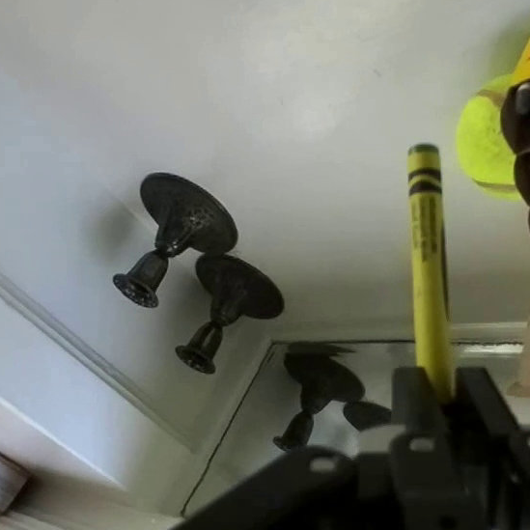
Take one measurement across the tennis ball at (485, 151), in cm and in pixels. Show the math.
Real span: about 5.1 cm
Opposite edges: (479, 89), (490, 194)
Span in pixels = sqrt((490 - 479)^2 + (194 - 89)^2) = 106 px
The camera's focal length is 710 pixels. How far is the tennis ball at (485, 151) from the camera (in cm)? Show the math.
Distance from the camera = focal length * real span / span in pixels = 710 * 5.1 / 106 = 34.2 cm
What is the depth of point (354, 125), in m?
0.446
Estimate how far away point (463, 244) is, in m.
0.489
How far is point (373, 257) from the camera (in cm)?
55.0
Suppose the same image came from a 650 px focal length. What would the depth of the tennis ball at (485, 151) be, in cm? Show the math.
Distance from the camera = focal length * real span / span in pixels = 650 * 5.1 / 106 = 31.3 cm
